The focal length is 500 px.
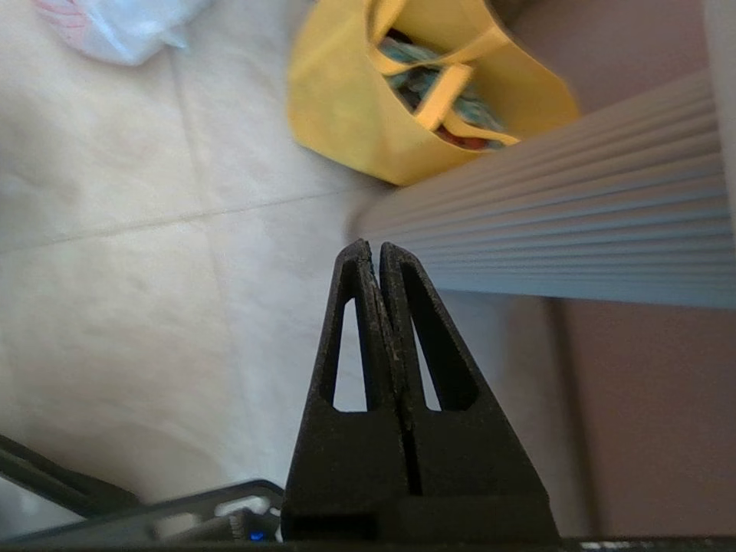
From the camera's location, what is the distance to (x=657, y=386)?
75.3 cm

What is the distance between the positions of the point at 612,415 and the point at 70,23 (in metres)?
0.99

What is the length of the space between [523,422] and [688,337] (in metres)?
0.32

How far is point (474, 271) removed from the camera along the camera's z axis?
53.0 cm

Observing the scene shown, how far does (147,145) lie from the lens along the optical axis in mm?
710

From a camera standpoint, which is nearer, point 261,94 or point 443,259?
point 443,259

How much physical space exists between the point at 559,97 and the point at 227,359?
0.58 meters

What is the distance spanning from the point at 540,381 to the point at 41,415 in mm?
828

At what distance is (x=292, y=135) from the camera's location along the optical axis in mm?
777

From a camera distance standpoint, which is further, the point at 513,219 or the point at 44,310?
the point at 44,310

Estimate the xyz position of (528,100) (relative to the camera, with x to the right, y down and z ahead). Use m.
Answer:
(0.198, -0.218, 0.622)

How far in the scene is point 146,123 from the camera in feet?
2.32

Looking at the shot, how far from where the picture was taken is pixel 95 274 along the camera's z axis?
69.1 centimetres

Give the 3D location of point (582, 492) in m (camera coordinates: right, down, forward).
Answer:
(0.397, 0.403, 0.933)

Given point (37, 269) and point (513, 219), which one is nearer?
point (513, 219)

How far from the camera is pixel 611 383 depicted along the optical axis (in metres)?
0.84

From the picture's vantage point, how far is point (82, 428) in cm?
68.6

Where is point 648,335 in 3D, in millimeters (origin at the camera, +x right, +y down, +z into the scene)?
(418, 89, 758)

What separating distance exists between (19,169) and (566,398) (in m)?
0.97

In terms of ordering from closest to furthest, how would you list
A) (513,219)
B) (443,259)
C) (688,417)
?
1. (513,219)
2. (443,259)
3. (688,417)

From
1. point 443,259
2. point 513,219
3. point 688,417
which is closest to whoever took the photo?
point 513,219

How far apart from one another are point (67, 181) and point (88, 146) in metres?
0.06

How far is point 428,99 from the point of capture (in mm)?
538
